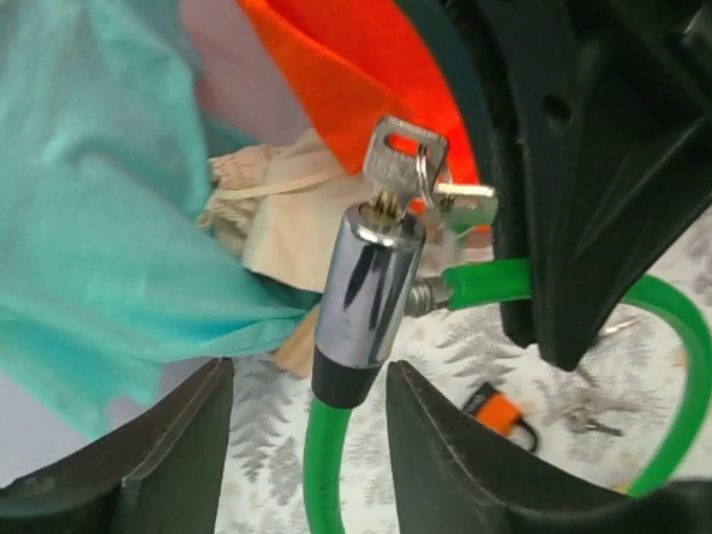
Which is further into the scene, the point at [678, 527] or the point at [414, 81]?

the point at [414, 81]

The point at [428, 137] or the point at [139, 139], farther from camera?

the point at [139, 139]

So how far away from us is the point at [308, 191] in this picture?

66.3 centimeters

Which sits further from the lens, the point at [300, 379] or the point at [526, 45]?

the point at [300, 379]

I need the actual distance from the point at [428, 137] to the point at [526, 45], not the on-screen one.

3.1 centimeters

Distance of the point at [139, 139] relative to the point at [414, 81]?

30.3 centimeters

